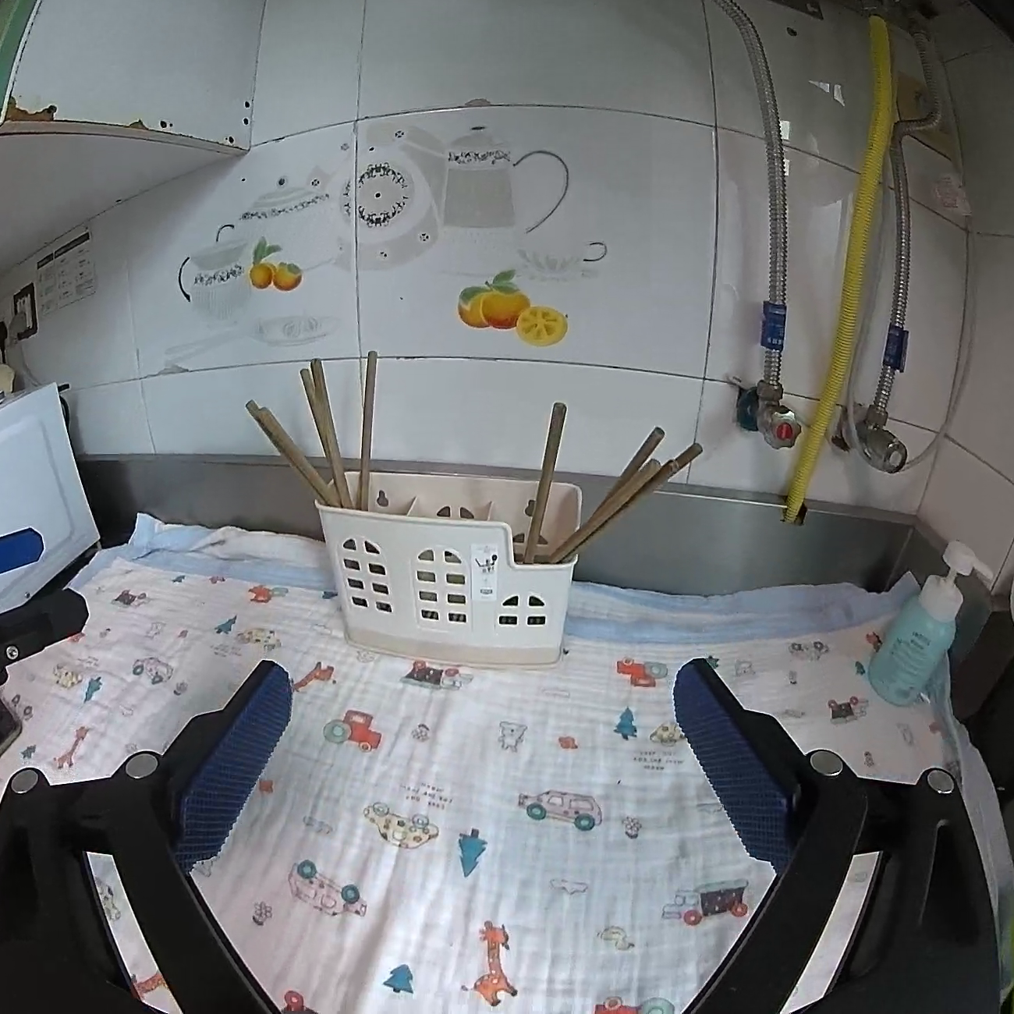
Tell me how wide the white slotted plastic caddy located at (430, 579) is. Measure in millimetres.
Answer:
About 186 millimetres
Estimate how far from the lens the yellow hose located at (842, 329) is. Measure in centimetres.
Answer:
About 31 centimetres
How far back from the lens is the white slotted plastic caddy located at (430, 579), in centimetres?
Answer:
About 35 centimetres
